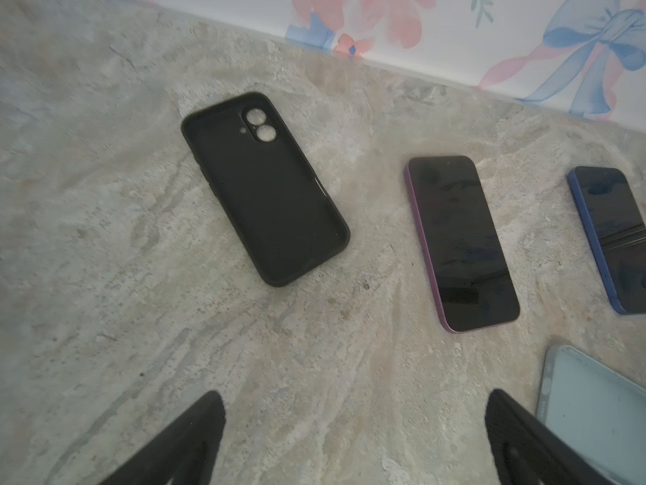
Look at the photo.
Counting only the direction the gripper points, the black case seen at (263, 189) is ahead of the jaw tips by 150 mm.
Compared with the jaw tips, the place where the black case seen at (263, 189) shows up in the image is higher.
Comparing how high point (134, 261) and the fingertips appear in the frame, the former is higher.
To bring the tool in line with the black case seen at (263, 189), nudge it left.
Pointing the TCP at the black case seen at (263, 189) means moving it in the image up.
